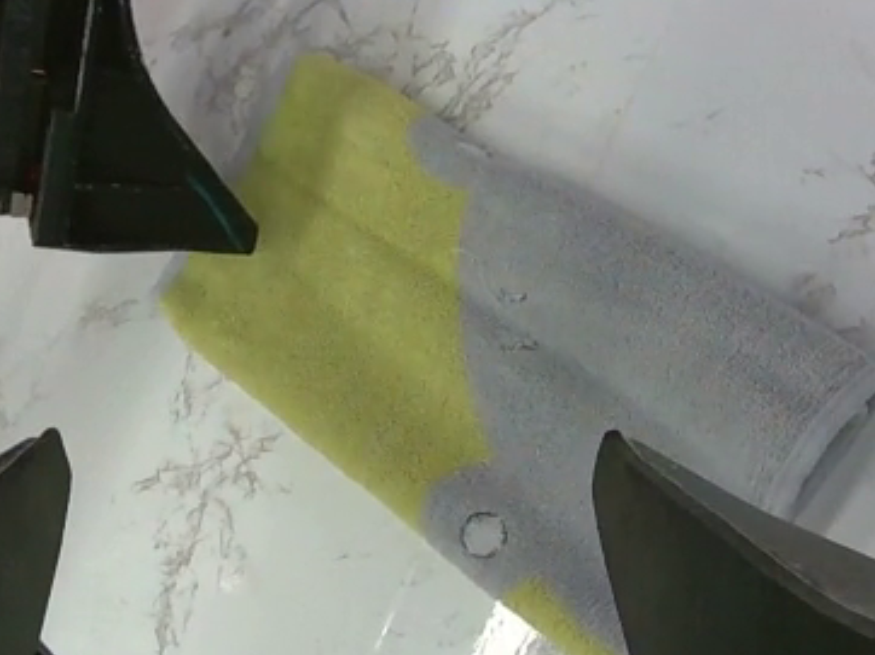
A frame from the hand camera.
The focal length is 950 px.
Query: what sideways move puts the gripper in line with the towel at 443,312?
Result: I'd say 4.0 cm right.
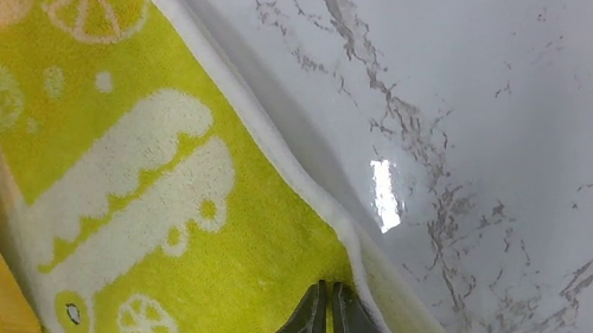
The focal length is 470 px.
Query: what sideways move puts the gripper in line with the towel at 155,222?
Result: I'd say 6.3 cm left.
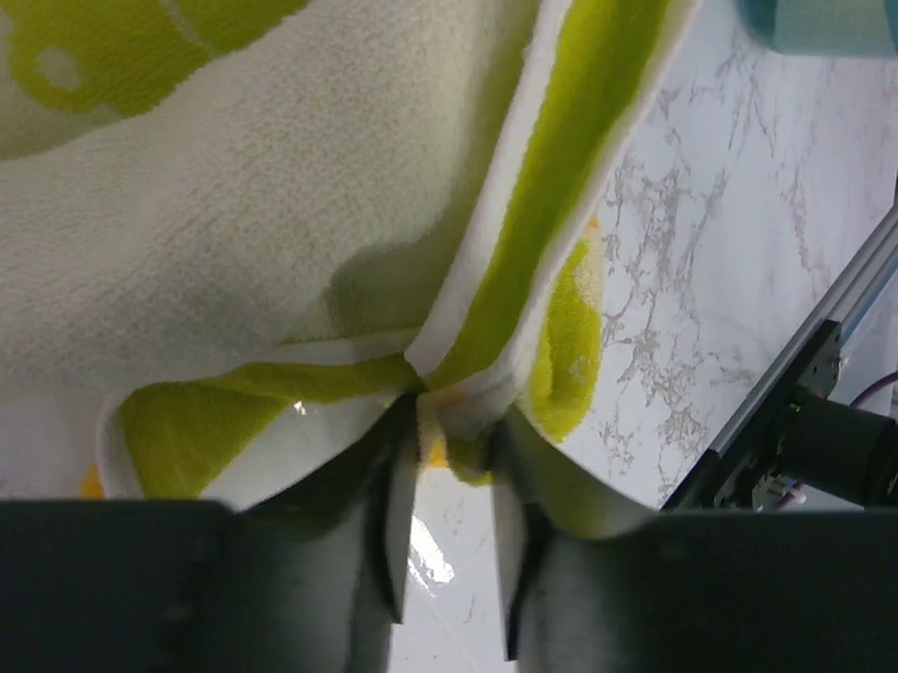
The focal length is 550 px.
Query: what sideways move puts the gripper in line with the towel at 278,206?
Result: I'd say 2.7 cm left.
